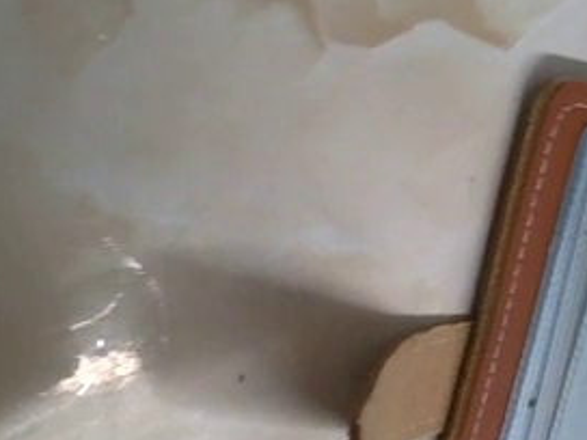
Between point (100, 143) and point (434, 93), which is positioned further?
point (434, 93)

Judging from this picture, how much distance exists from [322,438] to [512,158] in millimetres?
55

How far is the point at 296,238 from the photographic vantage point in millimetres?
119

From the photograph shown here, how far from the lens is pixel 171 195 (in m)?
0.106

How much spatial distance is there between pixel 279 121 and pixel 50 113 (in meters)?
0.030

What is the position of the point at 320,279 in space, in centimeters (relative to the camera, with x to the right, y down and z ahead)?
(0.4, 0.9, 12.4)

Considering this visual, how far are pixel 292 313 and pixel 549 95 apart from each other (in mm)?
52

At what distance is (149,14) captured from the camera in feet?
0.319

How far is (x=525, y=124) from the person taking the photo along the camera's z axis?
0.139 m

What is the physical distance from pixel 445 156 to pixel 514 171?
1.6 cm

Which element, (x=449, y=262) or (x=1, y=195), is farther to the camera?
(x=449, y=262)

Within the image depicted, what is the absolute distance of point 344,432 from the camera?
0.138 metres

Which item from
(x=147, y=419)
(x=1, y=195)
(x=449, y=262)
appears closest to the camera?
(x=1, y=195)

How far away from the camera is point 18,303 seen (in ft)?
0.323

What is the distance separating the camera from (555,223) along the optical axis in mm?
143

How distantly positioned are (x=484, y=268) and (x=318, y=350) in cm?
3.5

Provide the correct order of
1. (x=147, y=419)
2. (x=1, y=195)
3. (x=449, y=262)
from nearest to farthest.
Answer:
(x=1, y=195) < (x=147, y=419) < (x=449, y=262)

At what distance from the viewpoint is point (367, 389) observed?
0.135m

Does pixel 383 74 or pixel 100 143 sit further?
pixel 383 74

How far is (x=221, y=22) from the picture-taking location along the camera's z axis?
102mm

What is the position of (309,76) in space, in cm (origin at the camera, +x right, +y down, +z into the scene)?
(0.2, -1.8, 11.2)

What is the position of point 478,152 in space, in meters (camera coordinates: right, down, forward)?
(0.029, -0.010, 0.134)

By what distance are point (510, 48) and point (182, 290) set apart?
0.062 m
